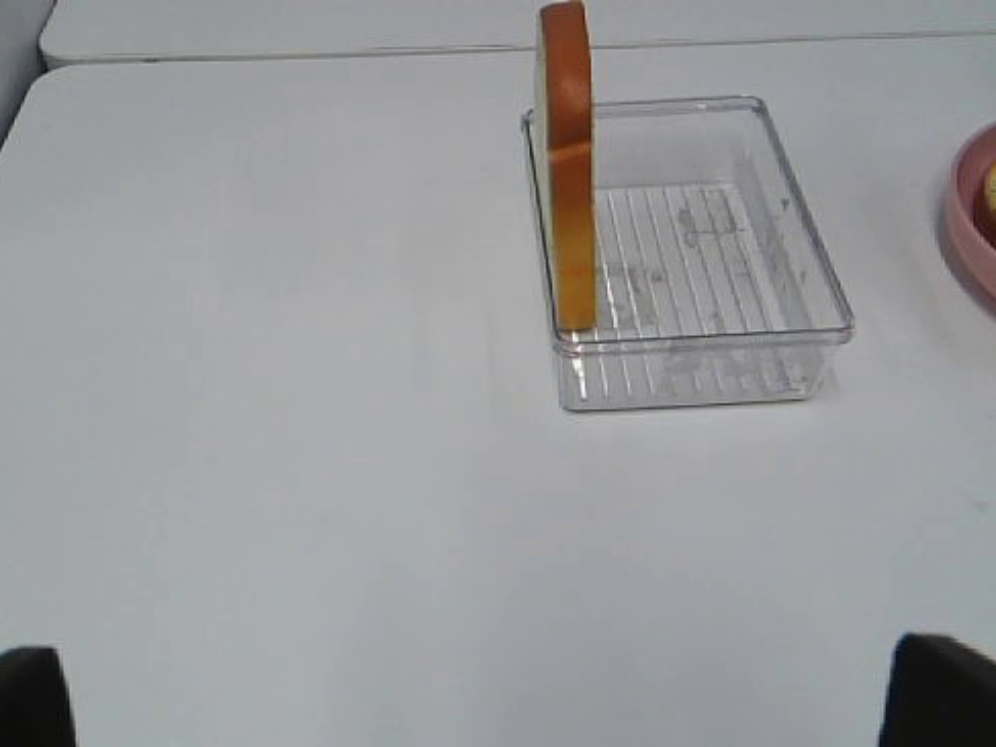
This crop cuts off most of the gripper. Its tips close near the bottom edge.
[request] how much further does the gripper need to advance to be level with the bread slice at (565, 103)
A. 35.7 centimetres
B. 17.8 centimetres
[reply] A
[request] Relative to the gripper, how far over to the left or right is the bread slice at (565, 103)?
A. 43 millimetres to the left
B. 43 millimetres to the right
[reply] B
